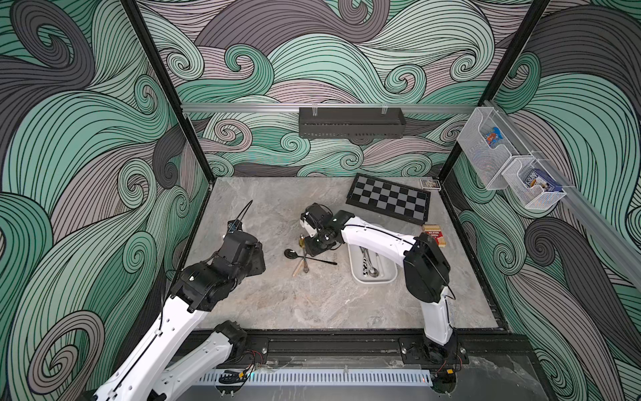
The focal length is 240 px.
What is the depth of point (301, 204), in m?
1.13
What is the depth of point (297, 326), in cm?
79.3
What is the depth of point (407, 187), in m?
1.15
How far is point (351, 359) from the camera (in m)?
0.73
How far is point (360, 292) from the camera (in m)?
0.87
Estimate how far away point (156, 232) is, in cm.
85.9
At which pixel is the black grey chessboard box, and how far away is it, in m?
(375, 194), 1.124 m
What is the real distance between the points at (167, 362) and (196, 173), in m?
0.89
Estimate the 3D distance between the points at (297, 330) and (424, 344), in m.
0.39
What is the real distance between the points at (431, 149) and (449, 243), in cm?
45.0
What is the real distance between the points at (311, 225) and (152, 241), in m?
0.57
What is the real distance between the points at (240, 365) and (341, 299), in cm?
36.9
